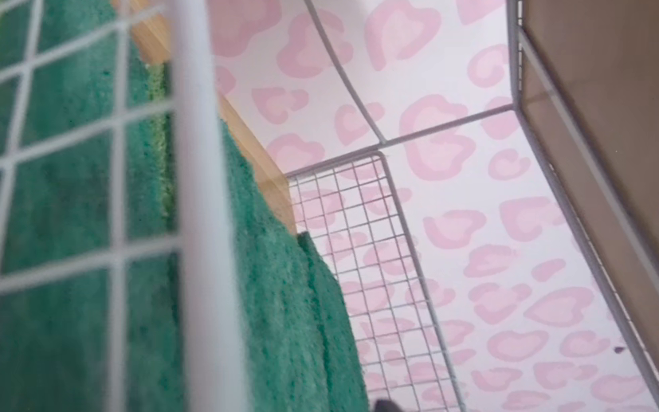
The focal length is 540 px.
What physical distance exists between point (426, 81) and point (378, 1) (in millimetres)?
93

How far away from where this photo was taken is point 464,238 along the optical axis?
25.72 inches

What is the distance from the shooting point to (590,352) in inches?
32.54

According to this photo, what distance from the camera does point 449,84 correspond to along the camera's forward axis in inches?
20.09

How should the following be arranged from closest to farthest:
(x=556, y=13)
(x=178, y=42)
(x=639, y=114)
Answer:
(x=178, y=42)
(x=639, y=114)
(x=556, y=13)

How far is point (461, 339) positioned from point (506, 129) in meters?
0.324

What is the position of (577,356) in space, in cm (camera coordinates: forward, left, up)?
(83.2, -30.3, -17.4)

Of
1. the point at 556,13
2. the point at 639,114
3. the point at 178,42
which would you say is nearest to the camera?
the point at 178,42

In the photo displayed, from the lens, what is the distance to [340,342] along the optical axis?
12.04 inches

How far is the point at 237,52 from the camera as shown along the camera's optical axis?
0.452m

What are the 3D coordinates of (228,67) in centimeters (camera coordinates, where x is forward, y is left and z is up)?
(46.0, 9.1, 11.5)

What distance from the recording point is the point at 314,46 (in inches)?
18.07

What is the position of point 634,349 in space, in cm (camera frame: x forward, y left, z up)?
(30.9, -13.7, -6.0)

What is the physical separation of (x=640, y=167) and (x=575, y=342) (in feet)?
2.078

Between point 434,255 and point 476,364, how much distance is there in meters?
0.228

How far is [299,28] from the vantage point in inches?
17.55

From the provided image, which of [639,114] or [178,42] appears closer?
[178,42]

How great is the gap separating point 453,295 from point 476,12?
1.174 feet

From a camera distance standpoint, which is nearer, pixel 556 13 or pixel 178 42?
pixel 178 42

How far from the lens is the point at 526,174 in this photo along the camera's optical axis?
0.599 meters

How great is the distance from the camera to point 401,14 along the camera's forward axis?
45.0 cm

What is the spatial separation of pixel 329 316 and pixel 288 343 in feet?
0.253
